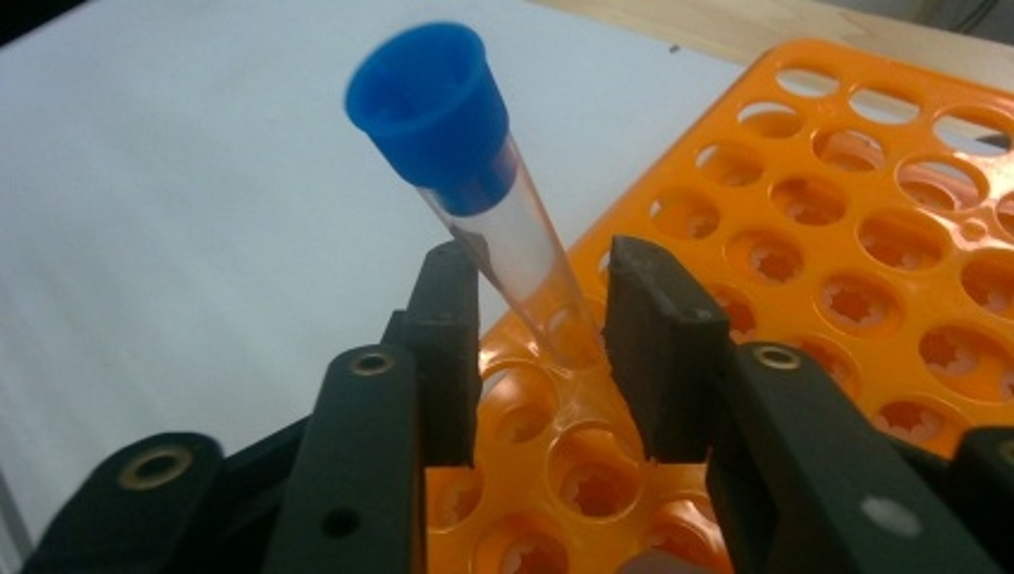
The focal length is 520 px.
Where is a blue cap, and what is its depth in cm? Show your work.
Location: (424, 101)
Endpoints: (385, 45), (508, 185)
Span in the image = sqrt((508 - 385)^2 + (185 - 45)^2) = 186 px
Real span ≈ 2.1 cm
Distance from the camera = focal length * real span / span in the image = 520 * 2.1 / 186 = 5.9 cm
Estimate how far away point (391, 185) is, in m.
0.231
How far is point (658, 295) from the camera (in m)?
0.080
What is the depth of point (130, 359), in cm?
19.9
